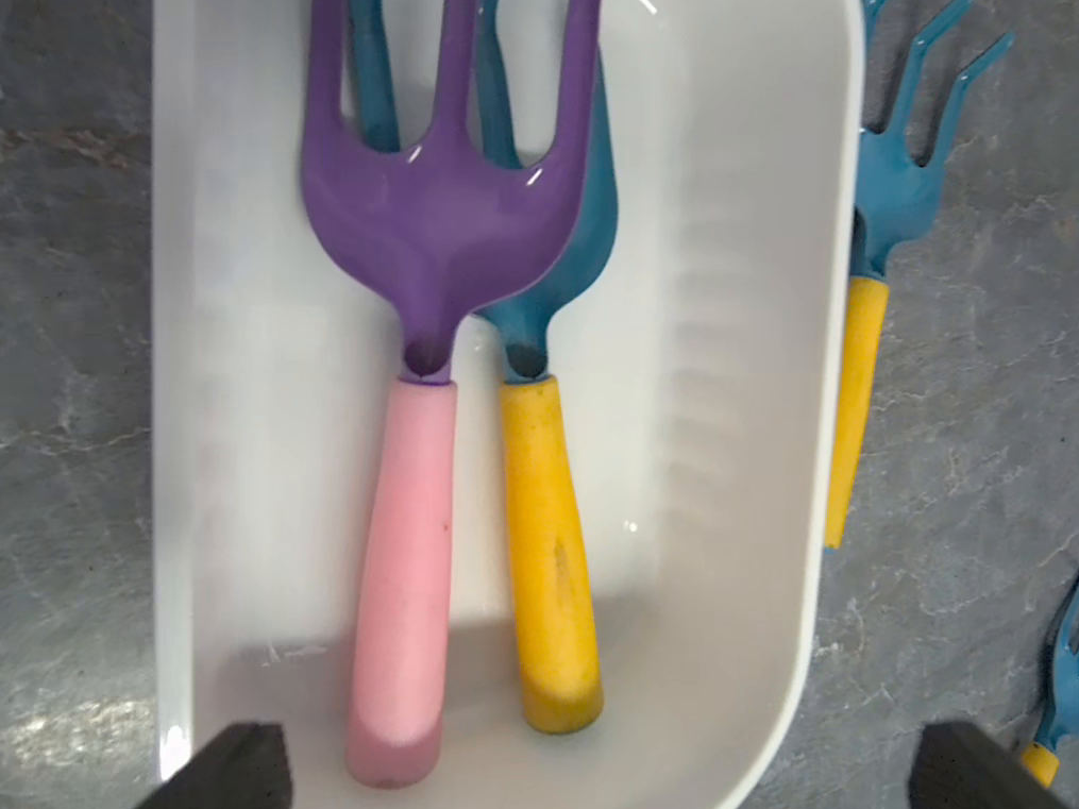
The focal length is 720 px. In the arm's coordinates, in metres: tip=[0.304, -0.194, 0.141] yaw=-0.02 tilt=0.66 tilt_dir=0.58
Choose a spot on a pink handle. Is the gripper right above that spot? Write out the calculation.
Pink handle: at (404, 584)
Going straight down, the gripper lands at: (368, 526)
Gap right in the image ≈ 0.006 m
Gap up in the image ≈ -0.014 m
Image right, in the arm's axes = (cos(yaw), sin(yaw)) = (cos(-0.02), sin(-0.02)) = (1.000, -0.020)
Image up, in the arm's axes = (-sin(yaw), cos(yaw)) = (0.020, 1.000)
Move = gap right · image right + gap up · image up = 0.006 · (1.000, -0.020) + (-0.014) · (0.020, 1.000) = (0.006, -0.014) m
New position = tip + move = (0.304, -0.194) + (0.006, -0.014) = (0.310, -0.208) m
Length of the move = √(0.006² + (-0.014)²) = 0.015 m
Lined up (within 0.02 m)? 0.015 < 0.02, so yes
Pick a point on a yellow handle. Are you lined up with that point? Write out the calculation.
Yellow handle: at (546, 543)
Going straight down, the gripper lands at: (368, 526)
Gap right in the image ≈ 0.049 m
Gap up in the image ≈ -0.013 m
Image right, in the arm's axes = (cos(yaw), sin(yaw)) = (cos(-0.02), sin(-0.02)) = (1.000, -0.020)
Image up, in the arm's axes = (-sin(yaw), cos(yaw)) = (0.020, 1.000)
Move = gap right · image right + gap up · image up = 0.049 · (1.000, -0.020) + (-0.013) · (0.020, 1.000) = (0.049, -0.014) m
New position = tip + move = (0.304, -0.194) + (0.049, -0.014) = (0.353, -0.208) m
Length of the move = √(0.049² + (-0.014)²) = 0.051 m
Lined up (within 0.02 m)? 0.051 ≥ 0.02, so no
